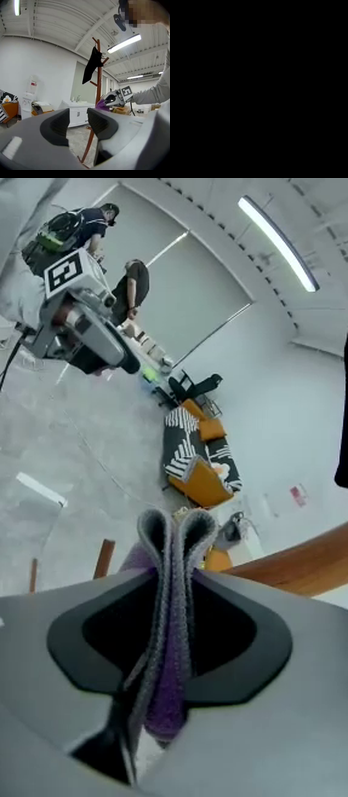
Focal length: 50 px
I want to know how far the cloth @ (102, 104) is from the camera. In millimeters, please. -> 288 mm
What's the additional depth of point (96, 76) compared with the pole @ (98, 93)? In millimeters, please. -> 2403 mm
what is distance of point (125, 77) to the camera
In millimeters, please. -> 3571 mm
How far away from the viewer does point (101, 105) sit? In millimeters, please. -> 290 mm
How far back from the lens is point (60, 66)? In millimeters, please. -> 1520 mm
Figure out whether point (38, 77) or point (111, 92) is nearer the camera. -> point (111, 92)
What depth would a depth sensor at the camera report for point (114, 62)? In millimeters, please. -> 2234 mm
